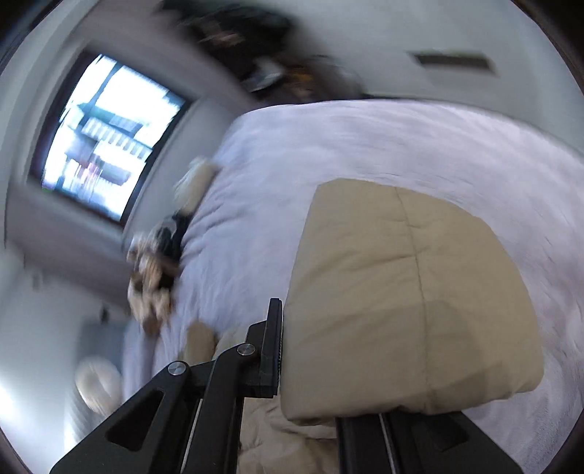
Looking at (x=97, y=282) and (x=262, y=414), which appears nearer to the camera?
(x=262, y=414)

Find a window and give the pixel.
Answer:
[106, 135]

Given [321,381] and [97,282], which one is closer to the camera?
[321,381]

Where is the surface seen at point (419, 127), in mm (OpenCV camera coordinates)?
(197, -177, 251)

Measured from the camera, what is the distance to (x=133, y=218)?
1568mm

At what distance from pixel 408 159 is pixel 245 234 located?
379 millimetres

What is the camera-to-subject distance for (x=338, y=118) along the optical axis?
1.251 feet

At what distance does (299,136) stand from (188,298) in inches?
22.44

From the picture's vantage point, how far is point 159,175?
149.2cm

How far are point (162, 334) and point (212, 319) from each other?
0.475m

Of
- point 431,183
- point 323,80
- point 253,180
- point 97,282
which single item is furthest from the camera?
point 97,282

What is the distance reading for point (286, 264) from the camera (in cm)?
36.3

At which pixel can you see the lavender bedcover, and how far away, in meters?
(365, 146), 0.310 meters

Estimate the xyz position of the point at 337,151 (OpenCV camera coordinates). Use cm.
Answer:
(8.7, -16.4, 35.3)

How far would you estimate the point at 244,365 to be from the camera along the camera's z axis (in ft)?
0.218

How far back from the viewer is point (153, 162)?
148.5 cm

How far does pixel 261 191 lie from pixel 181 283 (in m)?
0.470

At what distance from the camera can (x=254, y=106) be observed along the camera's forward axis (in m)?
1.312

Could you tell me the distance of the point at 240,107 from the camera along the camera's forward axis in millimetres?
1292
